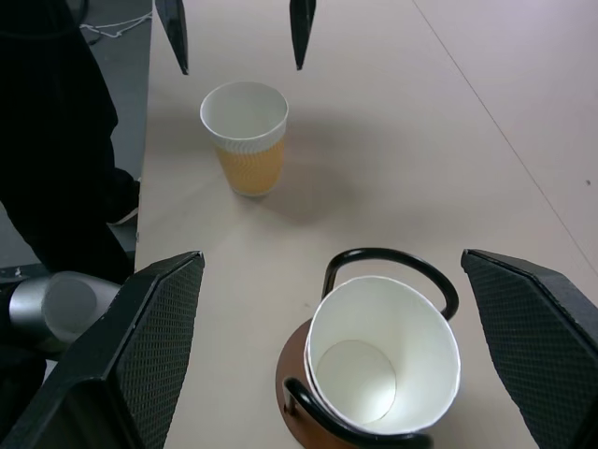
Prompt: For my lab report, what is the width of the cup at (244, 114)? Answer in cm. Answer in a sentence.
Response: Side to side, the width of the cup at (244, 114) is about 6.1 centimeters.

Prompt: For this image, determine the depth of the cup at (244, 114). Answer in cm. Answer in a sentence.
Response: The z-distance from the camera to the cup at (244, 114) is 32.7 centimeters.

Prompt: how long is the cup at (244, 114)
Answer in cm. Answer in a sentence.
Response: Physically, the cup at (244, 114) is about 9.6 centimeters in length.

